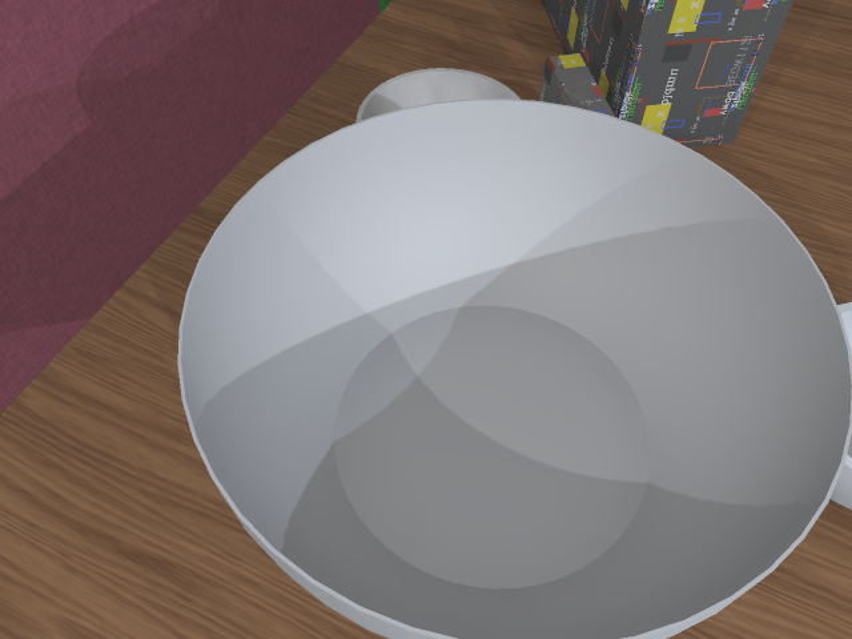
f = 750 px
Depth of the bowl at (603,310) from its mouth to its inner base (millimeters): 99
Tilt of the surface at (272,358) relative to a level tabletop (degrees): 59
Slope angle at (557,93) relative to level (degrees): 89
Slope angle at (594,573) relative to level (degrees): 44
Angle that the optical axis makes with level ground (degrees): 53
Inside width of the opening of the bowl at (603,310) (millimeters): 243
